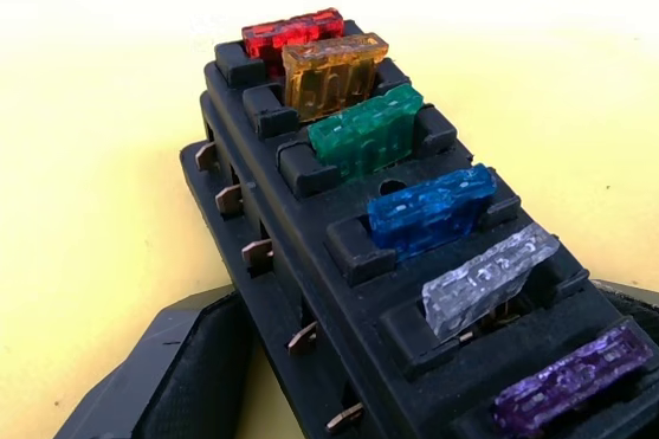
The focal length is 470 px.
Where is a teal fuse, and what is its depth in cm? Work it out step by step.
Location: (363, 139)
Edge pixels: (359, 104), (386, 166)
Span in the image = sqrt((386 - 359)^2 + (166 - 104)^2) = 68 px
Actual span ≈ 1.3 cm
Distance from the camera = focal length * actual span / span in the image = 470 * 1.3 / 68 = 9.0 cm
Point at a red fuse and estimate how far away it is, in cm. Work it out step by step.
Location: (264, 38)
Edge pixels: (249, 54), (342, 33)
Span in the image = sqrt((342 - 249)^2 + (54 - 33)^2) = 95 px
Actual span ≈ 2.2 cm
Distance from the camera = focal length * actual span / span in the image = 470 * 2.2 / 95 = 10.9 cm
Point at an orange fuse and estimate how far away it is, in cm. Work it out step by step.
Location: (329, 71)
Edge pixels: (287, 84), (373, 71)
Span in the image = sqrt((373 - 287)^2 + (84 - 71)^2) = 87 px
Actual span ≈ 1.9 cm
Distance from the camera = focal length * actual span / span in the image = 470 * 1.9 / 87 = 10.3 cm
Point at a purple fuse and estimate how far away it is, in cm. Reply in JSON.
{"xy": [546, 395], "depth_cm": 6.0}
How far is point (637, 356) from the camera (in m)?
0.06
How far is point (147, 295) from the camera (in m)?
0.10
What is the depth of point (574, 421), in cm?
6.3
